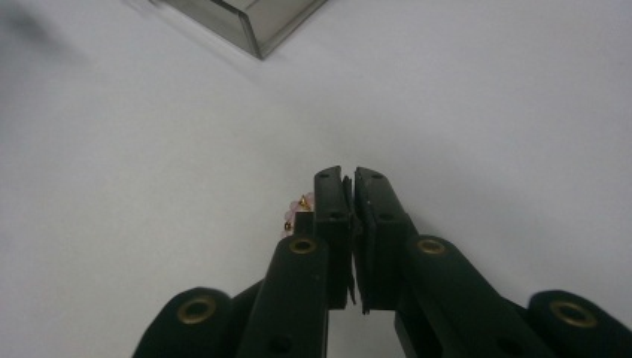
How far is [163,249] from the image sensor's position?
0.14 metres

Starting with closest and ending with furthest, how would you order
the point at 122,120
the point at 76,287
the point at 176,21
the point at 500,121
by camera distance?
the point at 76,287 < the point at 500,121 < the point at 122,120 < the point at 176,21

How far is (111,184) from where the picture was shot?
16.2 cm

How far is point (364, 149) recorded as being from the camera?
6.26 inches

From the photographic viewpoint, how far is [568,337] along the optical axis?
49mm

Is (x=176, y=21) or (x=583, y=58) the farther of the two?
(x=176, y=21)

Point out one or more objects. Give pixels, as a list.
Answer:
- trinket (297, 214)

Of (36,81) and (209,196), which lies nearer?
(209,196)

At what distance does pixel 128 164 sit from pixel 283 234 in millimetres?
92

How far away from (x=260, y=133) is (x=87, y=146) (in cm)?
9.5

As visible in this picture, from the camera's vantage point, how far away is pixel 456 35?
189 millimetres

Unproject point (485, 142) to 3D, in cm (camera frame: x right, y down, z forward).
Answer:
(8.2, -1.7, 15.5)

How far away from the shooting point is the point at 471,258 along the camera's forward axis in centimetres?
13.2

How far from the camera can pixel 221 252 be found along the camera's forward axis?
14.1 cm

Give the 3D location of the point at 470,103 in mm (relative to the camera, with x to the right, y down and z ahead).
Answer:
(80, -39, 166)

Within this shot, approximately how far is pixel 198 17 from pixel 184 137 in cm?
8.7

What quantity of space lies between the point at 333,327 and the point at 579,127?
0.15 metres

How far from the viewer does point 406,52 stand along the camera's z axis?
18.6 centimetres
